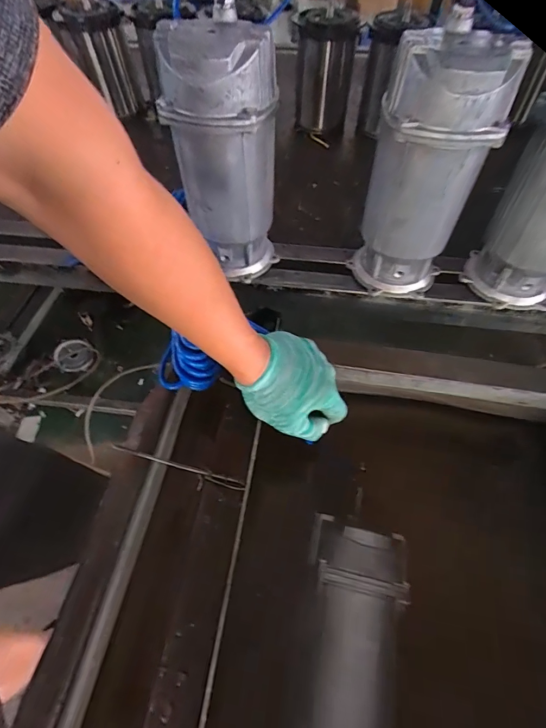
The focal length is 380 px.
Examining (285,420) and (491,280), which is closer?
(285,420)

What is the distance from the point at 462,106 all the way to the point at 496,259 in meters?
0.241

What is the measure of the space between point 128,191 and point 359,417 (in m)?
0.446

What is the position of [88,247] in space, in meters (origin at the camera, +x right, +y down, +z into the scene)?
(-0.119, -0.075, 0.242)

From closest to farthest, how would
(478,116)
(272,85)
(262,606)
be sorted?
(478,116)
(272,85)
(262,606)

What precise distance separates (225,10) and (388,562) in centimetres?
65.3

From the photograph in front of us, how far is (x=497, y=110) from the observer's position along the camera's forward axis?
37.9cm

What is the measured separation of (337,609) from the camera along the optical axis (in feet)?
1.437

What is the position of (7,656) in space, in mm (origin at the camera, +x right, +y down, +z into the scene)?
(-498, 549, 748)

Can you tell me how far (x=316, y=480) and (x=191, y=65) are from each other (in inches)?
21.09

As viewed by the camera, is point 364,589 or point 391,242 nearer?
point 364,589

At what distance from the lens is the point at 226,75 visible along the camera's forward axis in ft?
1.218

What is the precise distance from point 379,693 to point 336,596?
9.2 centimetres

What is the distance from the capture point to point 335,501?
0.557 meters

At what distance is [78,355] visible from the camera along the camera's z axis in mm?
1507

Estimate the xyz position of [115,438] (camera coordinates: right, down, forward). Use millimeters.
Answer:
(-534, 251, 1306)

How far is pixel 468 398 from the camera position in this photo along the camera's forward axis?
20.52 inches

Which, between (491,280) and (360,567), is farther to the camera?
(491,280)

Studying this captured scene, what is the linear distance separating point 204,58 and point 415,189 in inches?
10.31

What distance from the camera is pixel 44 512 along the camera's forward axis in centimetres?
48.2

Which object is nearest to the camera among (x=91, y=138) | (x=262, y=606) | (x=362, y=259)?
(x=91, y=138)

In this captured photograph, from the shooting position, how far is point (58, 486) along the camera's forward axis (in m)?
0.512

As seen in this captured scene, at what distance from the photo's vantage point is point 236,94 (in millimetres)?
380
